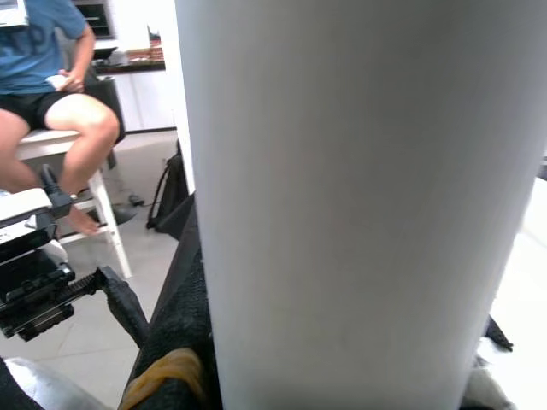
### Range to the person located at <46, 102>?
Its depth is about 110.5cm.

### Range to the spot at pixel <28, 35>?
Its depth is about 106.0cm.

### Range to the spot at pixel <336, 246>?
Its depth is about 5.4cm.

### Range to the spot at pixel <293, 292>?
Its depth is about 5.9cm.

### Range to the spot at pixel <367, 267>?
Its depth is about 5.5cm.

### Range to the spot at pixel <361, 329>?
Its depth is about 6.1cm.

